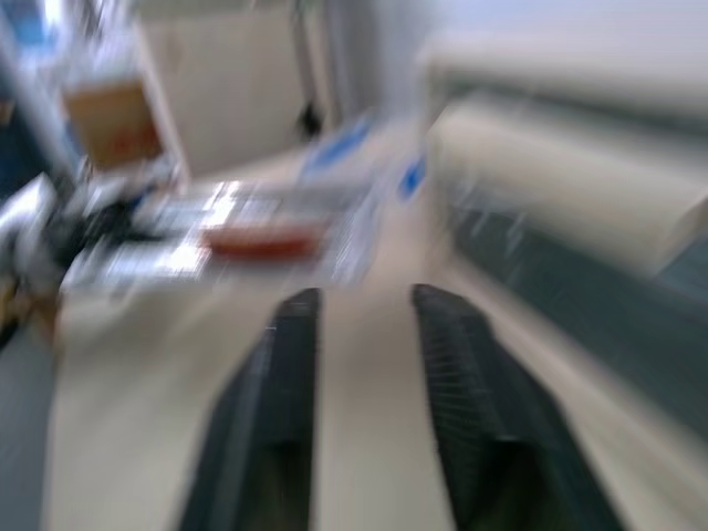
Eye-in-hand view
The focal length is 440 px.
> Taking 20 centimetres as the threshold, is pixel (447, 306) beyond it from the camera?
No
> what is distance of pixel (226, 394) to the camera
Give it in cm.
The camera sees pixel (226, 394) at a depth of 6.6 centimetres.
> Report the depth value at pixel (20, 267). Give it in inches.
In camera coordinates, pixel (20, 267) has a depth of 12.7 inches.
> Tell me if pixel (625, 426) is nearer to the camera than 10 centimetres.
No
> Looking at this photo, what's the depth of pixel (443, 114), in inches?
Pixel (443, 114) appears at a camera distance of 11.0 inches.
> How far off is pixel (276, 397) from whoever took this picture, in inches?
Along the camera's viewing axis, pixel (276, 397) is 2.5 inches out.
